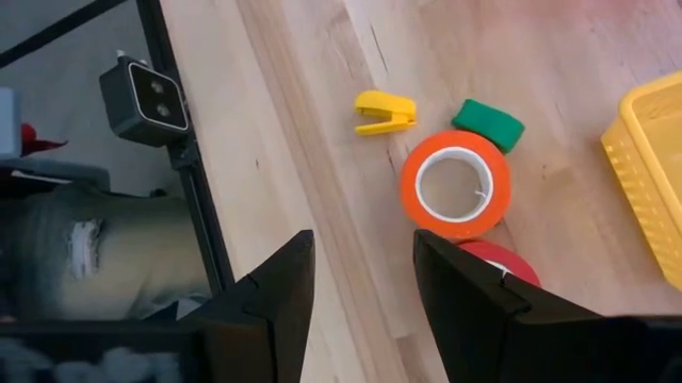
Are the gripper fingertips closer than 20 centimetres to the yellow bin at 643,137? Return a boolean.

true

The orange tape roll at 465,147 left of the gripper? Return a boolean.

false

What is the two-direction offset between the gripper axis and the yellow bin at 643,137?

11.9 centimetres to the right / 2.5 centimetres up

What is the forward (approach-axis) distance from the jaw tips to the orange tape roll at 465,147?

around 9.6 centimetres

